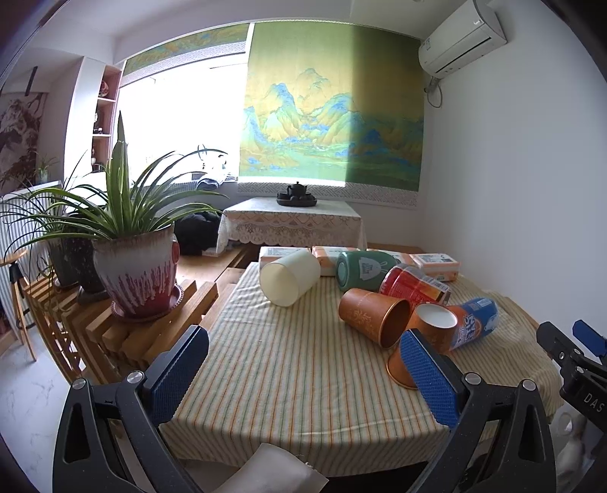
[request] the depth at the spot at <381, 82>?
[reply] about 1.40 metres
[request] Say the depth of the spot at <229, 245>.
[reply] about 1.57 metres
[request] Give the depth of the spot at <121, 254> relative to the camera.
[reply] about 0.26 metres
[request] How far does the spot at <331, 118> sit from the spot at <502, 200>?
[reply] about 1.32 metres
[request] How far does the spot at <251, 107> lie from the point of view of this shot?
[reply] about 1.53 metres
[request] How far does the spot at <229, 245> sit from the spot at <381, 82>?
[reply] about 1.74 metres
